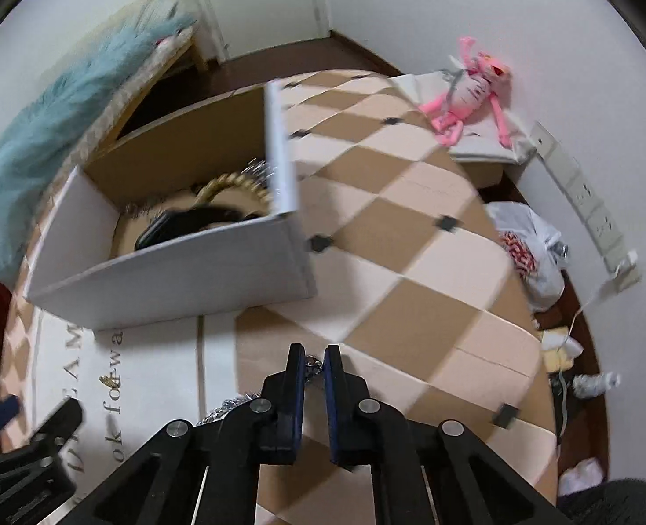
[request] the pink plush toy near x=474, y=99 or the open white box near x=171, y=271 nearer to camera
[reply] The open white box
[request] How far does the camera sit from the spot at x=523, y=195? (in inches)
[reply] 23.8 inches
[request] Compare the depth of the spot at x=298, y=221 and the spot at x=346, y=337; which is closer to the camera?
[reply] The spot at x=298, y=221
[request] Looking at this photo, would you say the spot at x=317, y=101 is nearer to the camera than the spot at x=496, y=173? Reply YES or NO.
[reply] YES
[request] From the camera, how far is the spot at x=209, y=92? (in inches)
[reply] 52.7 inches
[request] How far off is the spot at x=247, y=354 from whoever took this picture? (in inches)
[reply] 5.2 inches
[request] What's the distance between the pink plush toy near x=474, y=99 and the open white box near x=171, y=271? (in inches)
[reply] 30.7 inches
